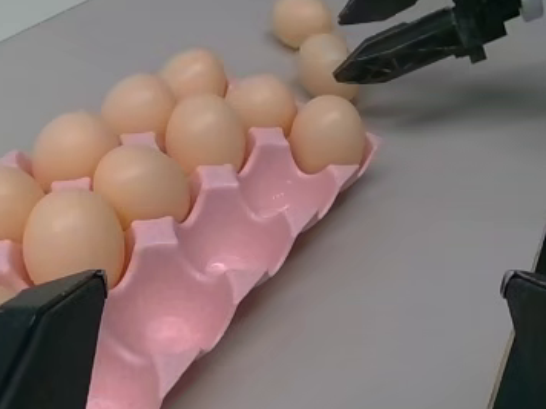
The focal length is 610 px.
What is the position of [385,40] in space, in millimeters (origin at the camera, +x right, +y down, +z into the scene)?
(63, -91, 349)

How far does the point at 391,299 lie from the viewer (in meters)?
0.272

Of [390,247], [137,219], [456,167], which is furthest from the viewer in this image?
[456,167]

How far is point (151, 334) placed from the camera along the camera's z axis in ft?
0.752

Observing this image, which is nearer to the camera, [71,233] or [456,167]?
[71,233]

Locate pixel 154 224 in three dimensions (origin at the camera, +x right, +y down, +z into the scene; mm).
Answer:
(-47, 8, 238)

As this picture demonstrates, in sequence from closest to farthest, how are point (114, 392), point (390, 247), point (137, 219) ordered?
point (114, 392)
point (137, 219)
point (390, 247)

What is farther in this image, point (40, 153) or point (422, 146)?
point (422, 146)

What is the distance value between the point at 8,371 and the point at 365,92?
37.1 cm

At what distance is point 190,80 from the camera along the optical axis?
0.327 m

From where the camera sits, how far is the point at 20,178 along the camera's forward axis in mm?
241

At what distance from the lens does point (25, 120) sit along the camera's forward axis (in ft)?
1.144

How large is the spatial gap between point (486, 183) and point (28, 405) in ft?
1.051

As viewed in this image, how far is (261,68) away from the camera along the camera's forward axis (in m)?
0.424

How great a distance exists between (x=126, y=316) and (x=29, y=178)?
0.072m

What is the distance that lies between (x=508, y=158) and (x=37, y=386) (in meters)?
0.347

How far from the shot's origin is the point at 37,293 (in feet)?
0.271

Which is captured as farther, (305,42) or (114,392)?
(305,42)

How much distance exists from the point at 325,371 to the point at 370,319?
0.036 metres

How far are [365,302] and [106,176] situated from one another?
124mm

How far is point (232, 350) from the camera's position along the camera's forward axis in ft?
0.791

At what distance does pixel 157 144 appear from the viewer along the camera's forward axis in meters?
0.283

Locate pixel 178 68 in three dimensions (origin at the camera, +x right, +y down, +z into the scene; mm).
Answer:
(-51, -73, 331)
